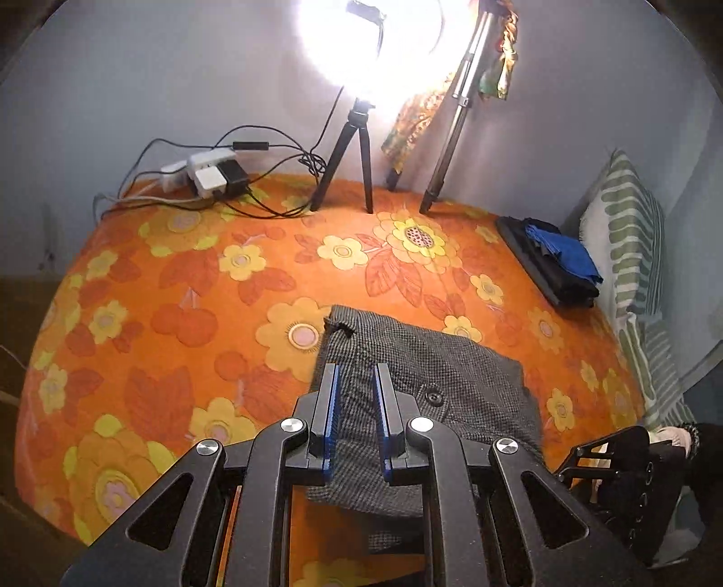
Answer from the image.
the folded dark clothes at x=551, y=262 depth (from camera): 479 mm
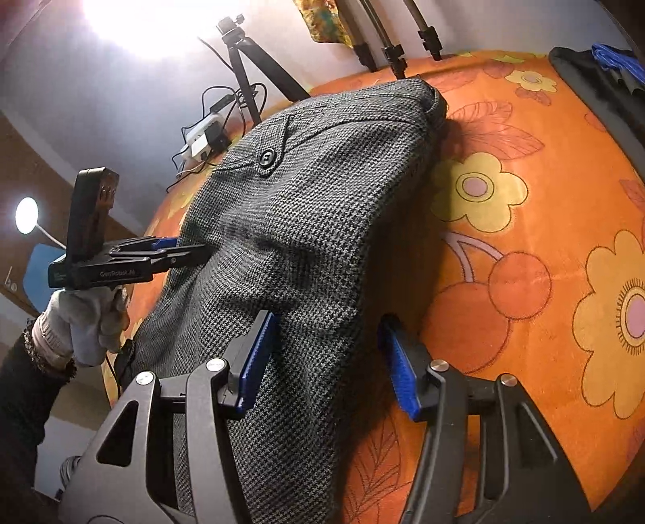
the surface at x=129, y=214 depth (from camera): 1380 mm
